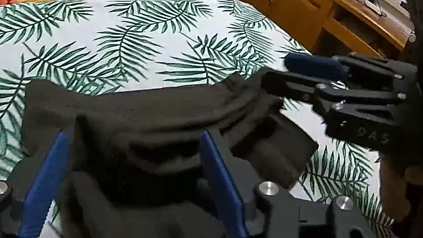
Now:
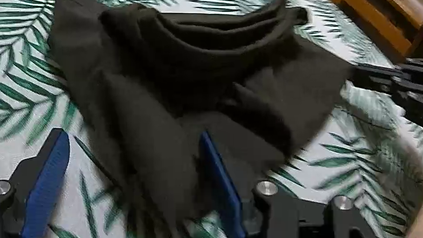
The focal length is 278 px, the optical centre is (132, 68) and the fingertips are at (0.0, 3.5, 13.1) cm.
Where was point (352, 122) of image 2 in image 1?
[319, 183]
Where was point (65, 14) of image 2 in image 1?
[35, 110]
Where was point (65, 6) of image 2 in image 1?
[34, 102]
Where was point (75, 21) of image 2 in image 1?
[44, 117]
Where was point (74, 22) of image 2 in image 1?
[44, 118]
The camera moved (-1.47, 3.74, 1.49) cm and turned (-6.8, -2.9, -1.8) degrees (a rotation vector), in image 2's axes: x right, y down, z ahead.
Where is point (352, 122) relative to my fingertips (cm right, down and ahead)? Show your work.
Same point in image 1: (319, 183)
Lens distortion: too large to triangulate
Estimated depth ≈ 17.0 cm
Right of the camera ≈ 18.0 cm
Down from the camera ≈ 4.4 cm
Offset = (right, down, depth) - fingertips = (18.0, 4.4, 17.0) - (0.0, 3.5, 13.1) = (18.0, 0.9, 3.9) cm
Is that point where the fingertips would close? no
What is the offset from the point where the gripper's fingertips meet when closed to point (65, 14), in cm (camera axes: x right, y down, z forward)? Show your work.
Same point in image 1: (35, 110)
Lens distortion: small
Without the rotation = (35, 110) rotated by (6.8, 2.9, 1.8) degrees = (51, 74)
Disparity in y = 74 - 14 = 60 px
Pixels from centre = 74 - 68 = 6 px
Depth = (focal length · move down - pixels from centre · move ahead) / disparity = (278 · 3.74 - 6 · 1.49) / 60 = (1039.72 - 8.94) / 60 = 1030.78 / 60 = 17.2 cm
Right of the camera ≈ -4.3 cm
Down from the camera ≈ -3.5 cm
Offset = (right, down, depth) - fingertips = (-4.3, -3.5, 17.2) - (0.0, 3.5, 13.1) = (-4.3, -7.0, 4.1) cm
Is that point where the fingertips would close? no
